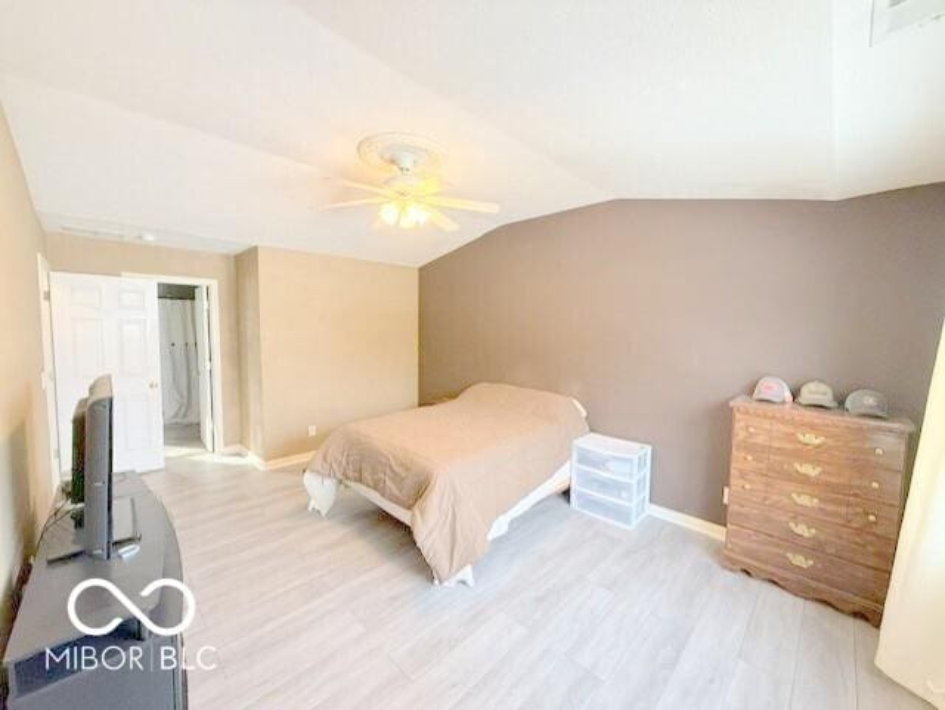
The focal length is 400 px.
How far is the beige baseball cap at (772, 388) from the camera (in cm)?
243.2
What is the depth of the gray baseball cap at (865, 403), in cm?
214.1
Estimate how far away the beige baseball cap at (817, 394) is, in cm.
229.5
